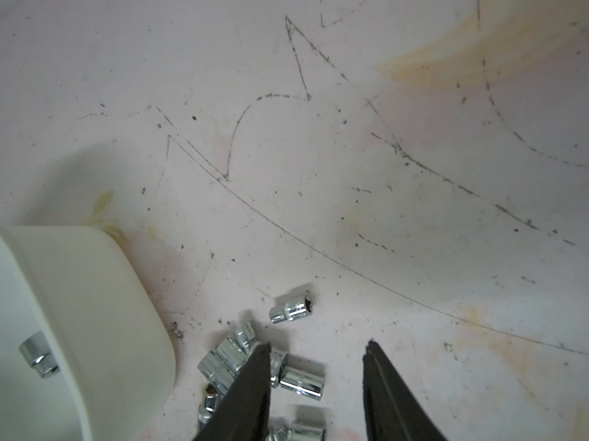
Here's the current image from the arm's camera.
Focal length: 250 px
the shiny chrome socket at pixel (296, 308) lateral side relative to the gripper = left
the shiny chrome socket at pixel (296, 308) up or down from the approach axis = down
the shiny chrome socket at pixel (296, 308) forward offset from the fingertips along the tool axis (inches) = 2.0
